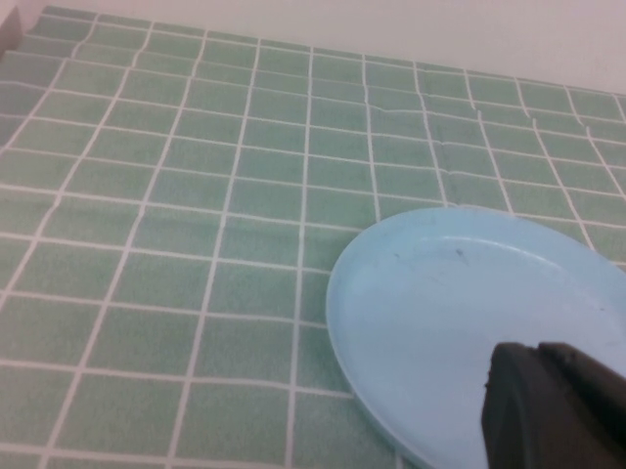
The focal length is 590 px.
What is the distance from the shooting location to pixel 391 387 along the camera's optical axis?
0.301 metres

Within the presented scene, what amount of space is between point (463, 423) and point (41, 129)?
0.355m

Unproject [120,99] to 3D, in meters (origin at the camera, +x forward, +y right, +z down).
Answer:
(0.481, -0.156, -0.113)

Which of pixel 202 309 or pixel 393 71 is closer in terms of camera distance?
pixel 202 309

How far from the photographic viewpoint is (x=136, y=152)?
1.404 feet

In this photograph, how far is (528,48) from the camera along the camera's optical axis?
0.569 metres

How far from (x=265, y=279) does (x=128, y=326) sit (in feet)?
0.260

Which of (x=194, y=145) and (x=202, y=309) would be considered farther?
(x=194, y=145)

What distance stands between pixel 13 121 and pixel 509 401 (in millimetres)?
445

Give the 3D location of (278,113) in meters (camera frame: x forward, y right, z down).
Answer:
(0.488, -0.031, -0.103)

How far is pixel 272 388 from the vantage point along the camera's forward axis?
290 millimetres

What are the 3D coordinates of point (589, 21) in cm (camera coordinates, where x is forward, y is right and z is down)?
(54.8, 25.0, -20.0)

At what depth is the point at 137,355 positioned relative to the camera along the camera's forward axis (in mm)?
297

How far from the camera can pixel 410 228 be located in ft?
1.281

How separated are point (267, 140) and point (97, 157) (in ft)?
0.405

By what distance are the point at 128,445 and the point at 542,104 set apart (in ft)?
1.529

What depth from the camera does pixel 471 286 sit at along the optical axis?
364 mm

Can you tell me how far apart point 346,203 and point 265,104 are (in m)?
0.141

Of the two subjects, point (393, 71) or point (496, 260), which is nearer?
point (496, 260)

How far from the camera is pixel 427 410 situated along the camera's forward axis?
29.4 cm

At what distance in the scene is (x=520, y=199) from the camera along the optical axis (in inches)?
17.22
